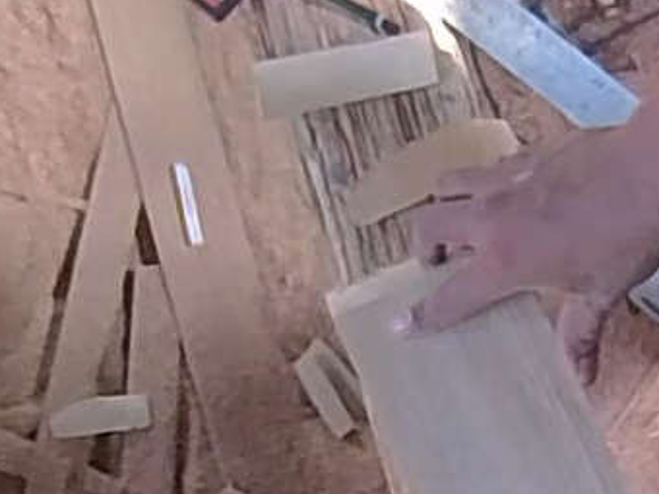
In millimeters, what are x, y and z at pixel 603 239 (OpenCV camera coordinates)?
(130, -4, 546)

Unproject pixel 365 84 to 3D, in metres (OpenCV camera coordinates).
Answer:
(0.025, -0.099, 0.741)

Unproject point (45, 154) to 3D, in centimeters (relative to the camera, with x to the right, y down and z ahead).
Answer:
(-34.5, -11.3, 158.9)

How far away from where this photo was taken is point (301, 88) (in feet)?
2.44

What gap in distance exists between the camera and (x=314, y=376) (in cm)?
146.4

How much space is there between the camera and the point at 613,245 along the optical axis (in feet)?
1.79

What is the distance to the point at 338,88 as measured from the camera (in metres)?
0.74

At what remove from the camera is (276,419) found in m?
1.45

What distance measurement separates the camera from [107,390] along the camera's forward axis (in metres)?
1.49

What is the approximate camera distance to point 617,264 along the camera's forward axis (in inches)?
21.89

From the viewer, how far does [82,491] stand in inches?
56.93

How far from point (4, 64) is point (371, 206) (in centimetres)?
106.1

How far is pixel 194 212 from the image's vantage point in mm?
1551
